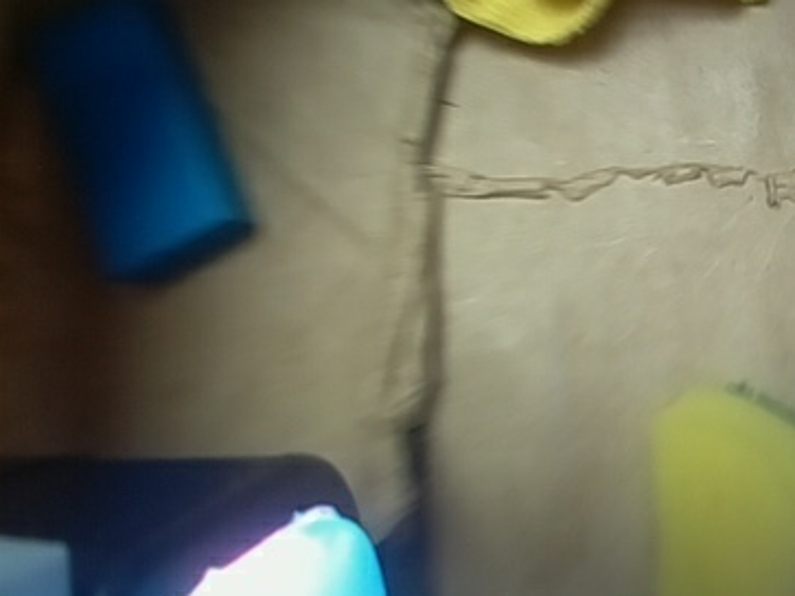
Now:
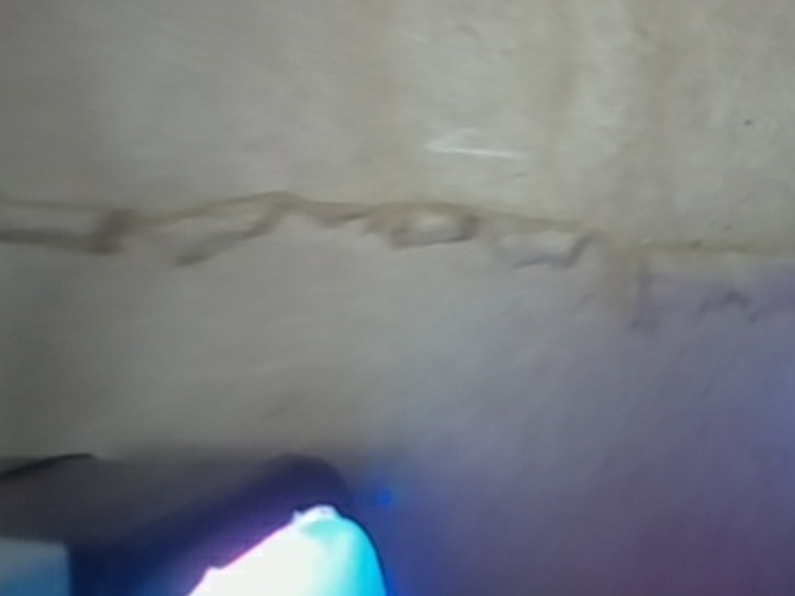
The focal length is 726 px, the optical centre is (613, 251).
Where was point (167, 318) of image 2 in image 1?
[571, 224]
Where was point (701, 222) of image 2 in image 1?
out of view
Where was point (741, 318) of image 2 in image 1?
out of view
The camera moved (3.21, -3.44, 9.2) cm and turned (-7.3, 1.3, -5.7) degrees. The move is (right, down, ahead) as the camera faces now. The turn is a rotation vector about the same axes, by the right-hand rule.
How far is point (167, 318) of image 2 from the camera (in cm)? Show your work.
In image 1: (571, 224)
Lens distortion: too large to triangulate
Estimated depth ≈ 6.9 cm
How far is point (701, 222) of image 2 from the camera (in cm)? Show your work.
In image 1: out of view, so can't triangulate
Estimated depth ≈ 7.0 cm
